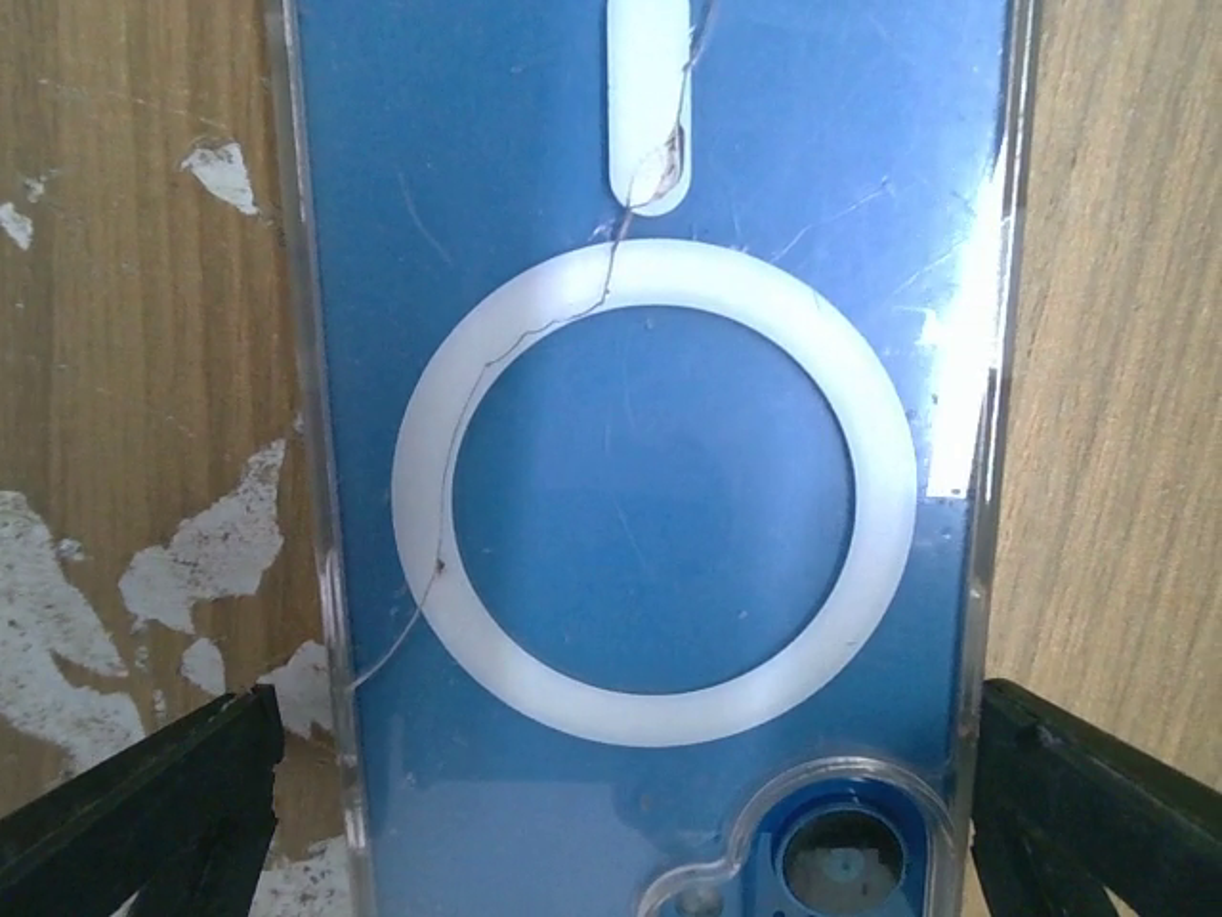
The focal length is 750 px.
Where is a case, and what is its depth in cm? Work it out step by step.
Position in the image: (655, 268)
Endpoints: (314, 458), (999, 458)
Apparent size = 999 - 314 = 685 px
Real size ≈ 8.3 cm
Depth = focal length × real size / apparent size = 750 × 8.3 / 685 = 9.1 cm
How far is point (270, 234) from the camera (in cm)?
8.6
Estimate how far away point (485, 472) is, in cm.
8.8
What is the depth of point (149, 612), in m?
0.10
